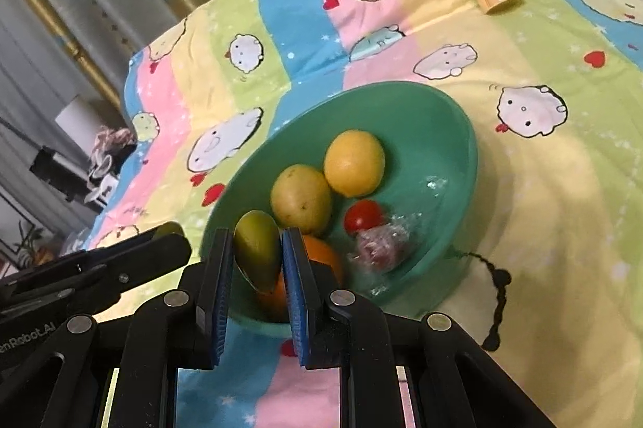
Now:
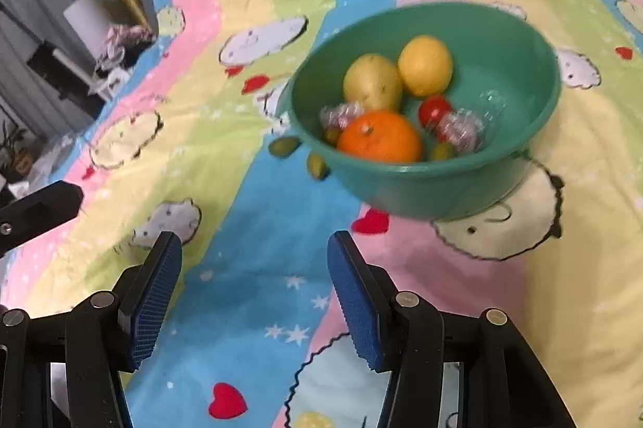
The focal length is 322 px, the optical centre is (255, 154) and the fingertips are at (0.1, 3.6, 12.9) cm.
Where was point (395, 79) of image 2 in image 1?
[318, 189]
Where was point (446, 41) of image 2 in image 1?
[371, 130]
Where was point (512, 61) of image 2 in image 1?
[441, 137]
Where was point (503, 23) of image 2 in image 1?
[425, 99]
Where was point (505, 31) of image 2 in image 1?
[430, 108]
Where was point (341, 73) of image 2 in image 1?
[269, 188]
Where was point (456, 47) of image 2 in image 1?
[385, 131]
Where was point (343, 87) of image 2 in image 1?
[271, 205]
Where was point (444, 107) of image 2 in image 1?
[370, 213]
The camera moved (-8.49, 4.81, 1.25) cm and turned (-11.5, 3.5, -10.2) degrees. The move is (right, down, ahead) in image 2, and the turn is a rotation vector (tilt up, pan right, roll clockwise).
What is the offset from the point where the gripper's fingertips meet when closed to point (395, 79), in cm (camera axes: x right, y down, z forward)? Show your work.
Match in image 1: (318, 189)
Lens distortion: too large to triangulate
Depth ≈ 25.0 cm
Right of the camera ≈ 11.9 cm
Down from the camera ≈ -6.4 cm
Offset = (right, down, depth) - fingertips = (11.9, -6.4, 25.0) - (0.1, 3.6, 12.9) = (11.8, -10.0, 12.1) cm
If I closed now, would that point be between the fingertips? no
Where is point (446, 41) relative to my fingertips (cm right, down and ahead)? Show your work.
Match in image 1: (371, 130)
Lens distortion: too large to triangulate
Depth ≈ 24.5 cm
Right of the camera ≈ 17.7 cm
Down from the camera ≈ -10.4 cm
Offset = (right, down, depth) - fingertips = (17.7, -10.4, 24.5) - (0.1, 3.6, 12.9) = (17.6, -14.0, 11.6) cm
If I closed now, would that point be between the fingertips? no
